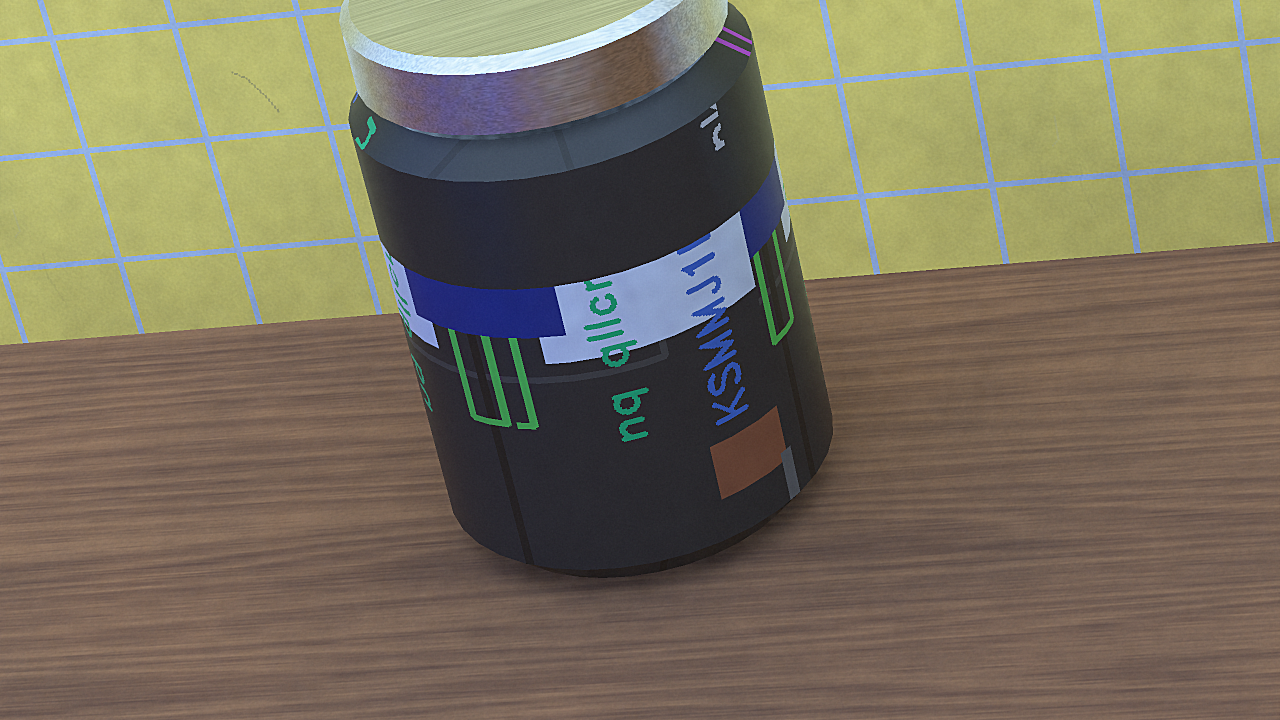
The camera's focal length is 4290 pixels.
### how far between point (x=697, y=311) and the jar at (x=591, y=271)
Give it in inches.
0.8

### Roughly how far is point (x=752, y=101) from point (x=595, y=67) in the actual scene? Give it in inches.
1.4

### Could you estimate how far the jar at (x=591, y=271) is from the camera? Give it in inches.
27.2

### How far back from the lens is point (x=697, y=311)? Give it in inches.
27.6

### Compute the depth of point (x=409, y=307) in camera coordinates. Give it in inches.
28.1

### Tell me the distance from the camera to point (x=752, y=101). Give it in inches.
27.6

### From where this photo was taken, how far away is point (x=734, y=614)? Give it in inches.
28.0

